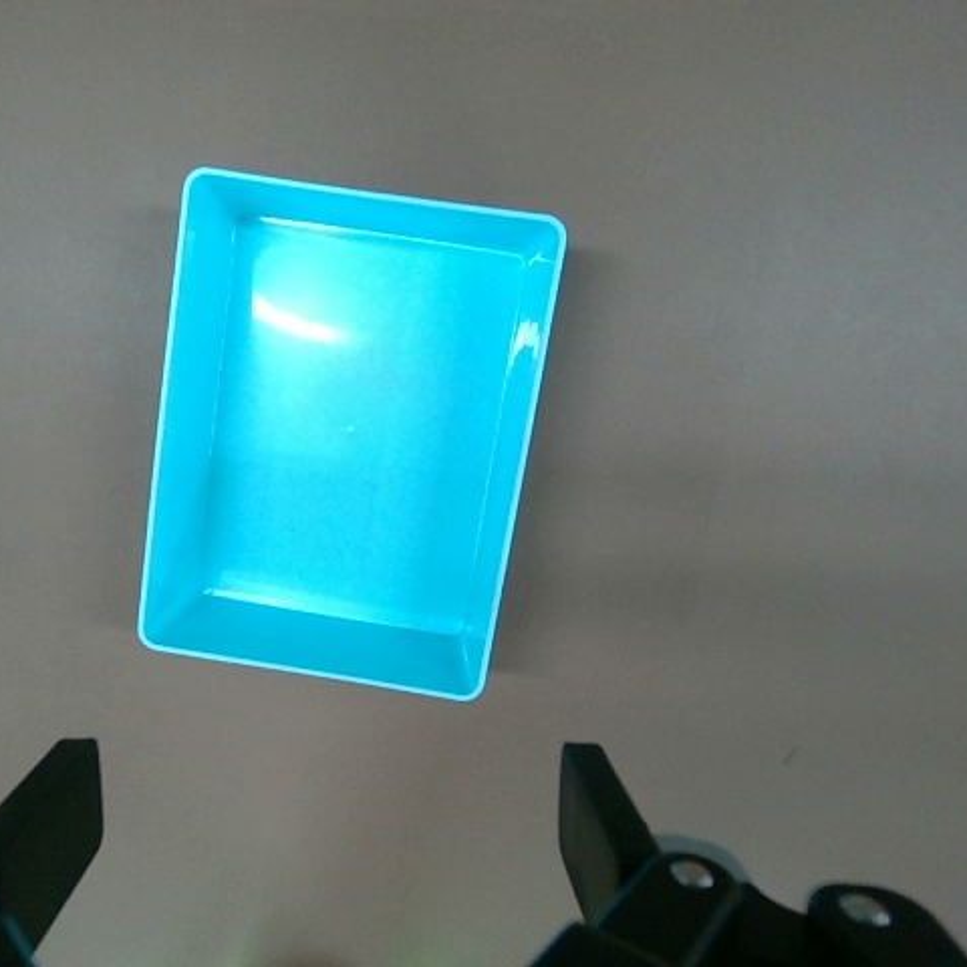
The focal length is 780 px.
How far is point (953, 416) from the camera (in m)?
0.58
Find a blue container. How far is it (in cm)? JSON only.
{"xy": [343, 464], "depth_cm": 61.1}
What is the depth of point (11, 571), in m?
0.64
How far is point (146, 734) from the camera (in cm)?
65.5
